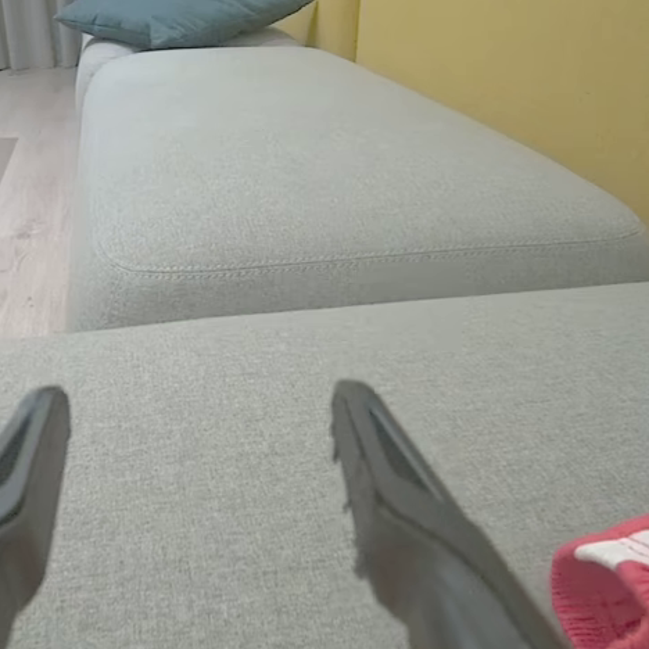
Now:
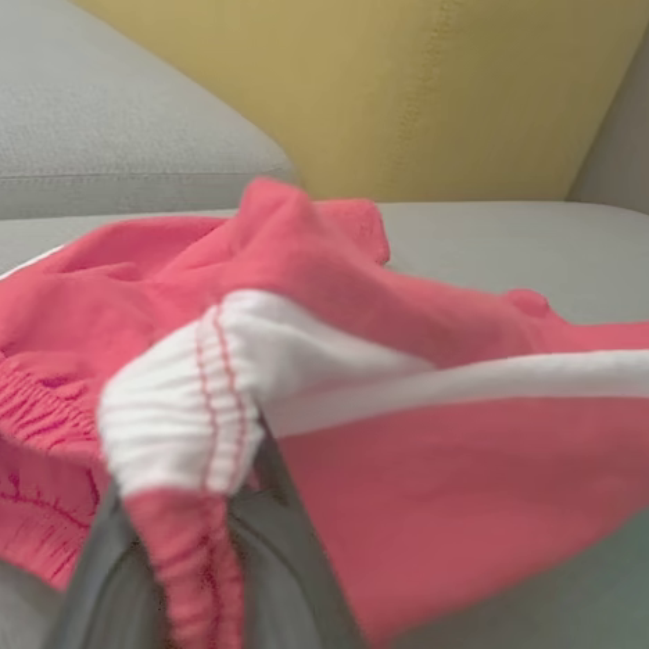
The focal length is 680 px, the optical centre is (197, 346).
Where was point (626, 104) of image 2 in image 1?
out of view
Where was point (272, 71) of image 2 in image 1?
[615, 130]
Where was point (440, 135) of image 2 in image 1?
out of view
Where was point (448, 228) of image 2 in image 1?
out of view
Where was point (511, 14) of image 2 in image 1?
out of view
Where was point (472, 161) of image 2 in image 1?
out of view
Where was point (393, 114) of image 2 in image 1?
out of view
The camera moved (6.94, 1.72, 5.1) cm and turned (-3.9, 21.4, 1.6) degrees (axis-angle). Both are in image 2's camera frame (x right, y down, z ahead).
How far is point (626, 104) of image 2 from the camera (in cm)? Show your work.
In image 1: out of view, so can't triangulate
Depth by eye ≈ 73.5 cm
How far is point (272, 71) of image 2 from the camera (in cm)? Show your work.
In image 1: (615, 130)
Lens distortion: too large to triangulate
Depth by eye ≈ 77.5 cm
